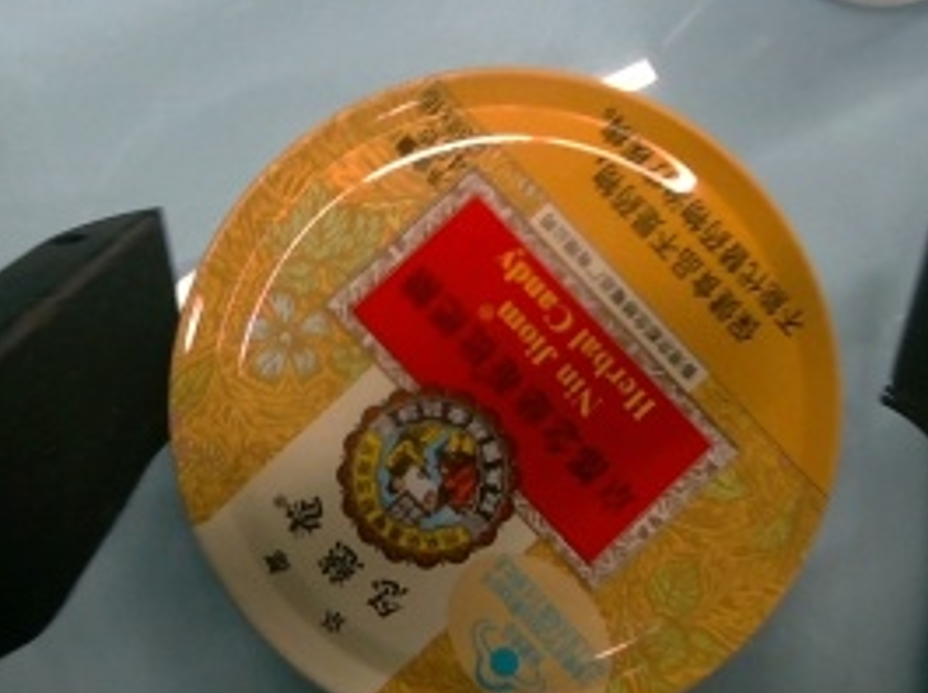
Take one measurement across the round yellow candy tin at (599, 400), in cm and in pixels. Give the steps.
Actual span: about 6.9 cm
Edge pixels: (173, 400), (838, 400)
Apparent span = 838 - 173 = 665 px
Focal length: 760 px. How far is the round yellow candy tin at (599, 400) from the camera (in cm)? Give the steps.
Distance from the camera = focal length * actual span / apparent span = 760 * 6.9 / 665 = 7.9 cm
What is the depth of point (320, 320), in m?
0.08
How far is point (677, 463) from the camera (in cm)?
8.0
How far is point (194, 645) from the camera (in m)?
0.10
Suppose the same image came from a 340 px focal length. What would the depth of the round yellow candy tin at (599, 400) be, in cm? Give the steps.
Distance from the camera = focal length * actual span / apparent span = 340 * 6.9 / 665 = 3.5 cm
